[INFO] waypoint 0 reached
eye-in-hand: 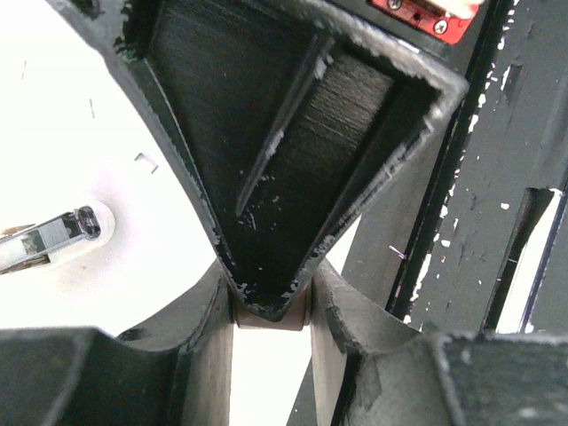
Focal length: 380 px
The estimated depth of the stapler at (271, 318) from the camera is 8.5 centimeters.
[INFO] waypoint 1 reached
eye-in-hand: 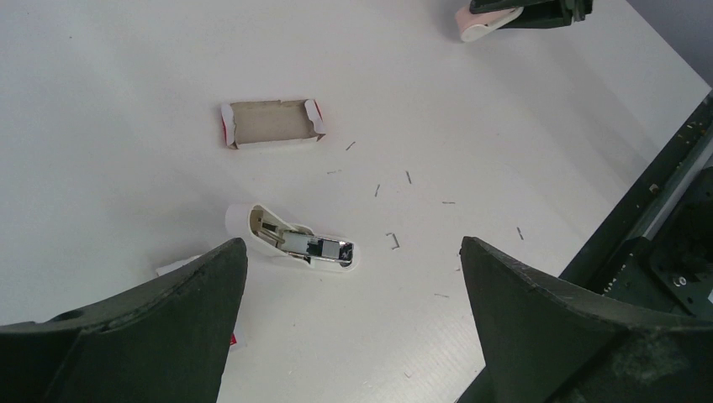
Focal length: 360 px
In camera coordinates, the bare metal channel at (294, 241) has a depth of 25.7 centimeters.
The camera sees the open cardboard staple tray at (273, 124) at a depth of 30.3 centimeters.
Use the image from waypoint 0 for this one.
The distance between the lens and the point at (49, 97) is 21.7 centimeters.
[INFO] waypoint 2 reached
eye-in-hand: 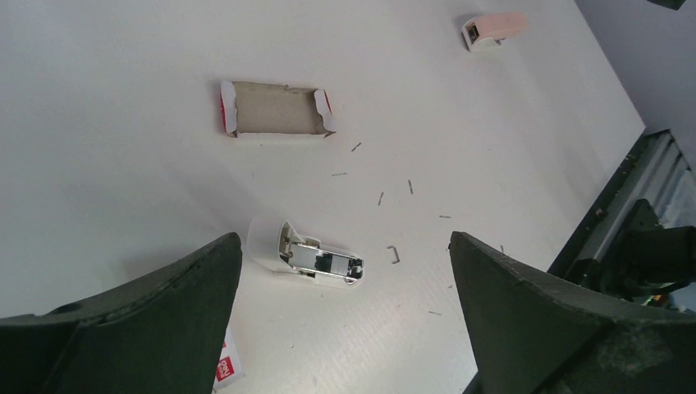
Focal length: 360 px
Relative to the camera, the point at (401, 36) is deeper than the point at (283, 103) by 8.2 centimeters.
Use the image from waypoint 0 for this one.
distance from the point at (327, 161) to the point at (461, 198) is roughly 16.7 centimeters
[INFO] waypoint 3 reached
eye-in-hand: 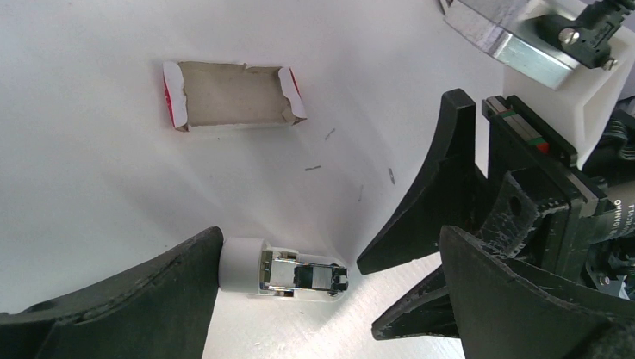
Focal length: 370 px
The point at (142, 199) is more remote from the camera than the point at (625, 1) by 8.3 centimeters.
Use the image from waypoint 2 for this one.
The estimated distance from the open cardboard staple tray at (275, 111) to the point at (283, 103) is 1.0 centimeters.
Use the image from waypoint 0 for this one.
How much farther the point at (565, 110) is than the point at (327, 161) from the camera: 14.3 centimeters.
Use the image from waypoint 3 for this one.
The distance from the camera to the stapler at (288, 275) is 19.9 centimeters.
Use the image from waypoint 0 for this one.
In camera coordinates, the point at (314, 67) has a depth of 6.1 centimeters.
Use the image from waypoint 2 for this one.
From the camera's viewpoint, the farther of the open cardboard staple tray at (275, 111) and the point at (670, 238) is the point at (670, 238).
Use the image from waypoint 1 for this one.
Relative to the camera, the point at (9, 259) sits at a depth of 22.5 centimeters.
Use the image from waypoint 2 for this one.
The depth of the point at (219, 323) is 12.3 centimeters.
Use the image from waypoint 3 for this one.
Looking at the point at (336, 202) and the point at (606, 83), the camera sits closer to the point at (606, 83).
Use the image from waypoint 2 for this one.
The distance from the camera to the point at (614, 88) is 55.0 centimeters.
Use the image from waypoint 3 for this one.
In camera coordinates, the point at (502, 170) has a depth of 16.7 centimeters.
